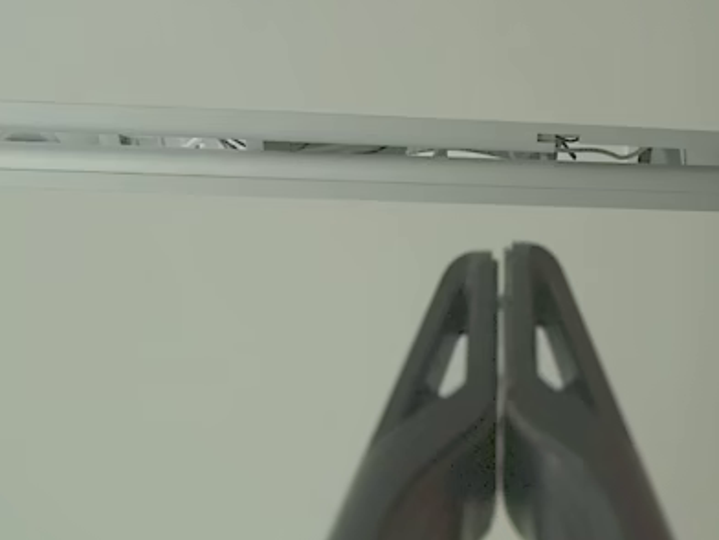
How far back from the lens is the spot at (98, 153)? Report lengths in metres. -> Estimated at 0.582 metres.
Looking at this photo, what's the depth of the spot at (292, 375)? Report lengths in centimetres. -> Maybe 67.7 centimetres.
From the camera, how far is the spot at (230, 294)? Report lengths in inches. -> Looks like 25.0 inches.
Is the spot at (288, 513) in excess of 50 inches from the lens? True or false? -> False
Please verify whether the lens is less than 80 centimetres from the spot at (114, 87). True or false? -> True
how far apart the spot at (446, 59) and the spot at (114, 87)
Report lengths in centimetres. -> They're about 20.0 centimetres apart.
